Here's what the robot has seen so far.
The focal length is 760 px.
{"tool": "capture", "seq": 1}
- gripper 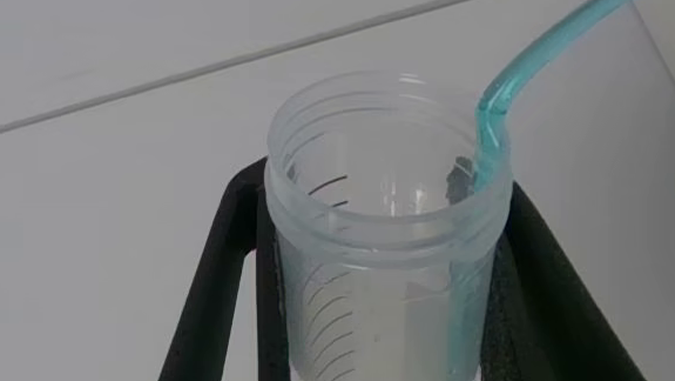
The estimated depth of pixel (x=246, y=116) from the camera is 38.6 cm.
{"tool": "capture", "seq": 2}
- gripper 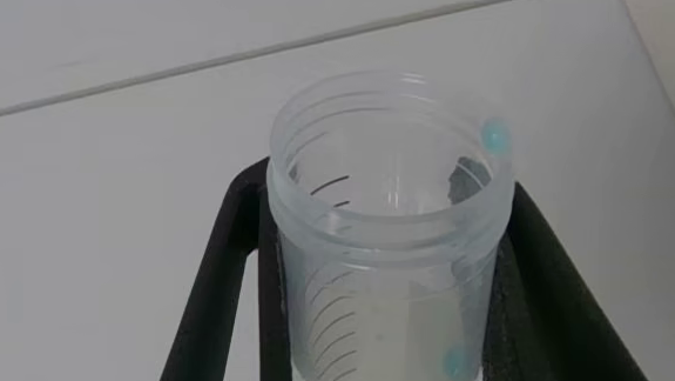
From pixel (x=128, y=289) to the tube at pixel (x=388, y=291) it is 27.9 cm.
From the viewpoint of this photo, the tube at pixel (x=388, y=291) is 10.3 cm away.
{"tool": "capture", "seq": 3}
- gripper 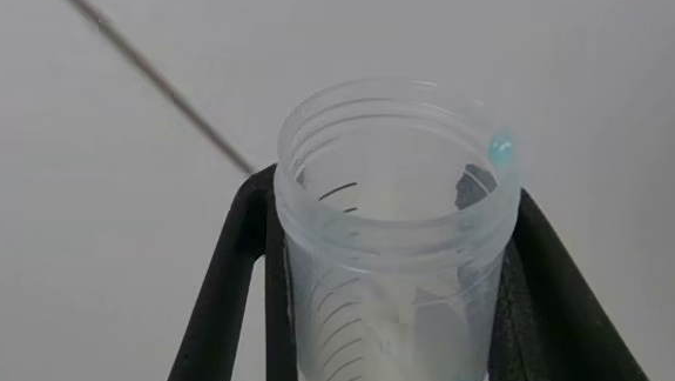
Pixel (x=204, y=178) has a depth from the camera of 32.8 cm.
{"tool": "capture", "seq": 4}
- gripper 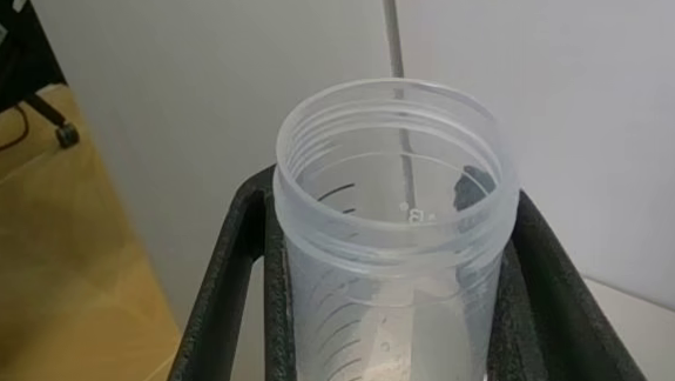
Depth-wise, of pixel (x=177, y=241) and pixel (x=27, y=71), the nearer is pixel (x=177, y=241).
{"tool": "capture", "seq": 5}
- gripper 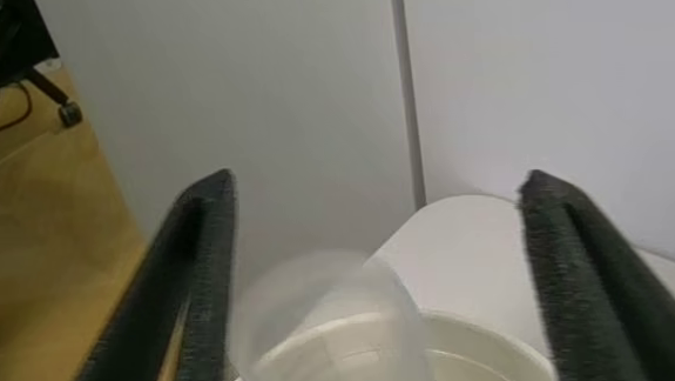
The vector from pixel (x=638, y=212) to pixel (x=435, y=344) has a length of 15.9 cm.
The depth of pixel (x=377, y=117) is 40.9 cm.
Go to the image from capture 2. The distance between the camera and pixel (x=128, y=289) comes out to 35.8 cm.
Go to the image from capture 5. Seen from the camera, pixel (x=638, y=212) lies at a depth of 31.0 cm.
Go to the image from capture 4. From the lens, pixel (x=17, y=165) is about 195.8 cm away.
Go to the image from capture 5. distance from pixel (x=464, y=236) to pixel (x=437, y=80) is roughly 7.7 cm
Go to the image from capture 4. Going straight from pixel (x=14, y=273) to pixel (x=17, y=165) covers 43.8 cm.
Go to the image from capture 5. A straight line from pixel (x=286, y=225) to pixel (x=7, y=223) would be 131.6 cm long.
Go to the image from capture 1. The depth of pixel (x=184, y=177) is 37.6 cm.
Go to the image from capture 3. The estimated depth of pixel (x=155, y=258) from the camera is 34.3 cm.
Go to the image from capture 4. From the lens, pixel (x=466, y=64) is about 34.8 cm away.
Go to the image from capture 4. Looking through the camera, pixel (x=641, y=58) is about 28.4 cm away.
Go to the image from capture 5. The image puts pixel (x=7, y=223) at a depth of 167.9 cm.
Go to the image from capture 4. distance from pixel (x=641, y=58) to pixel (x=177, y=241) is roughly 58.4 cm
